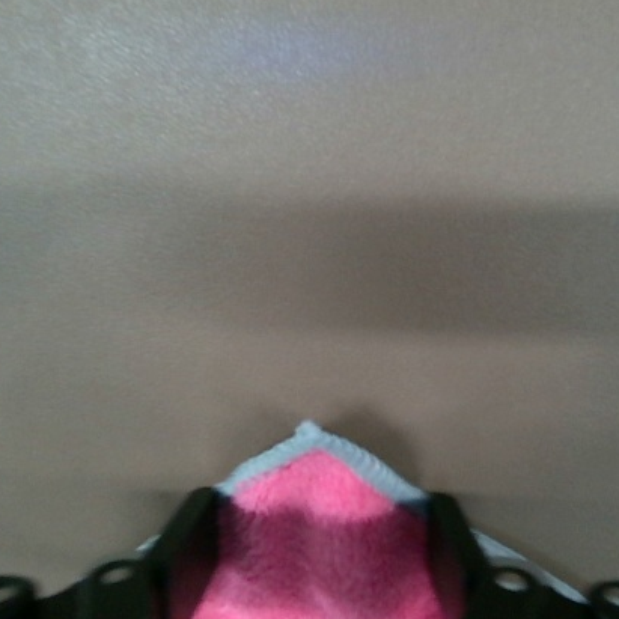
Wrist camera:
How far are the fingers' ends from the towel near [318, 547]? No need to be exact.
1 in
